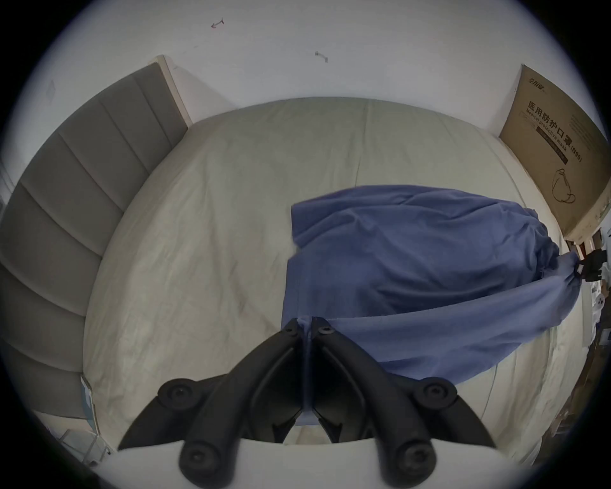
Distance of the spot at (185, 283) relative to the spot at (308, 232) in millimeters? -> 179 mm.
Distance of the spot at (242, 331) relative to the spot at (221, 222) in millimeters? -> 160 mm.
Distance of the spot at (354, 251) relative to the spot at (193, 167) in millimeters? -> 400 mm.
Range to the spot at (221, 222) in millimeters? -> 250 mm.
The spot at (193, 167) vs the spot at (242, 331): is the first one nearer the camera? -> No.
depth of the spot at (308, 232)
[millimeters] -> 217 mm.
